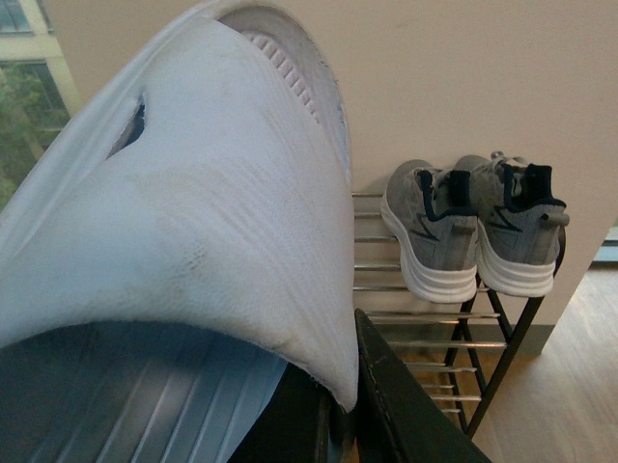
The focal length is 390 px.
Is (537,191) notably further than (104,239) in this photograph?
Yes

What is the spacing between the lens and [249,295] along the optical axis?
61 millimetres

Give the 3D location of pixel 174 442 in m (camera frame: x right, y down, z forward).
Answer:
(-0.043, 0.066, 0.123)

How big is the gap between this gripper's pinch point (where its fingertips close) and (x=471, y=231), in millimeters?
348

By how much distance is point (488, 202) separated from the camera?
1.374ft

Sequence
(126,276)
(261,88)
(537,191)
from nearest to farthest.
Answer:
1. (126,276)
2. (261,88)
3. (537,191)

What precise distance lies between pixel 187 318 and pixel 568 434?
954 mm

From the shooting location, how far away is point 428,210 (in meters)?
0.422

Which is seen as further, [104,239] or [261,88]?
[261,88]

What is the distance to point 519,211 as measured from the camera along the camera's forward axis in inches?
15.27

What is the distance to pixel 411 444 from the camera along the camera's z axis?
5.9 centimetres

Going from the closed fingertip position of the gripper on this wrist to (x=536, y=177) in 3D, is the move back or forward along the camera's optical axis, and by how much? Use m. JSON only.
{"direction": "forward", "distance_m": 0.284}

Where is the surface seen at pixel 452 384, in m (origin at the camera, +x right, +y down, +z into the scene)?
(0.272, 0.282, 0.725)

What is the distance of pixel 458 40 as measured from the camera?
43.6 centimetres

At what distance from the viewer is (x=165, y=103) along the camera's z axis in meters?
0.081

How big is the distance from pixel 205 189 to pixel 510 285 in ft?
1.400

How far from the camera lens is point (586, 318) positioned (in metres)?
0.973

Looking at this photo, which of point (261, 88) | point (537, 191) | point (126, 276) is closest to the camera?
point (126, 276)

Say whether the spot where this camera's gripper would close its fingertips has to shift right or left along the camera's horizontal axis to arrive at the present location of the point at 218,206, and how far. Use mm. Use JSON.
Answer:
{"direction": "left", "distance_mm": 23}

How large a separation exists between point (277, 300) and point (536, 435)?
0.911 meters

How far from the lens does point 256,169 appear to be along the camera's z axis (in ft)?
0.242

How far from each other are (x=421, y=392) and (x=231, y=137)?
0.197 feet

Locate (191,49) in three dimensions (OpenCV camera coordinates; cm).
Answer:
(-2.9, -4.6, 9.4)

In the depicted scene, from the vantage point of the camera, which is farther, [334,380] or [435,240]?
[435,240]

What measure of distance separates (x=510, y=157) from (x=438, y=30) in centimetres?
18.7

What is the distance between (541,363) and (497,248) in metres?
0.632

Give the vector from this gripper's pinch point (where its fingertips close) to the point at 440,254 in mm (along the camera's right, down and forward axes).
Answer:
(134, -3, 315)
